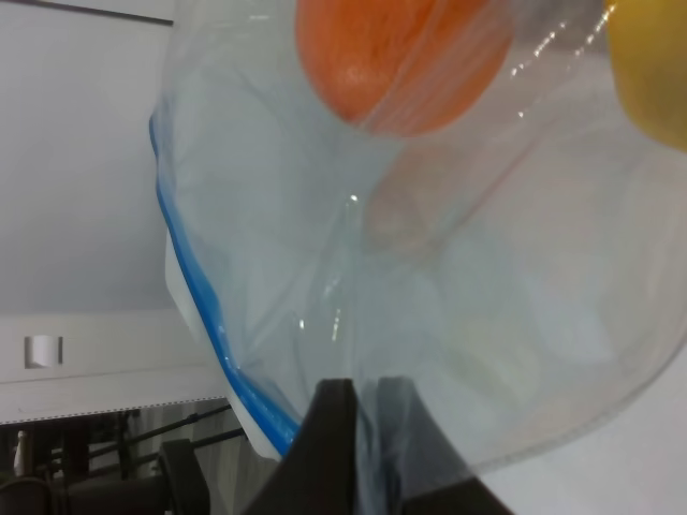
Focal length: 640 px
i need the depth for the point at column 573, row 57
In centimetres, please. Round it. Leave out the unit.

26

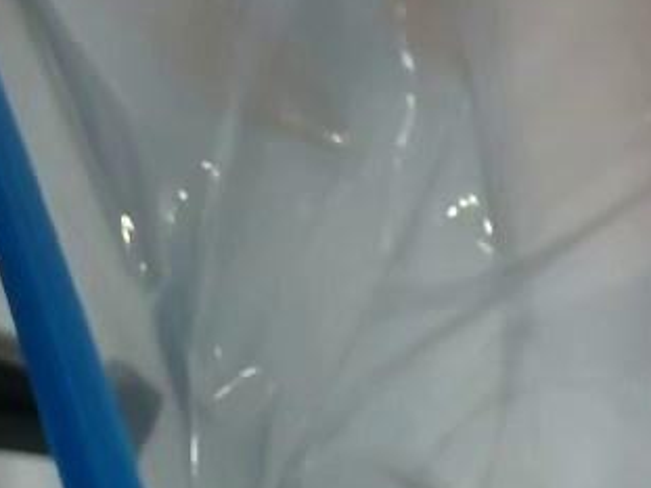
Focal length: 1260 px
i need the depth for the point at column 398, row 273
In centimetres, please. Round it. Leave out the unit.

30

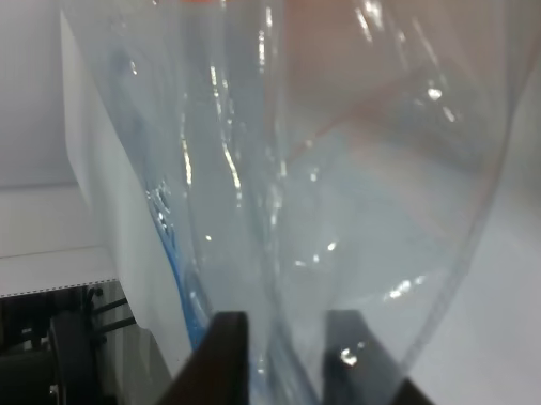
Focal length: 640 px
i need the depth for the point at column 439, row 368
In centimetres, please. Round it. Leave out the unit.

19

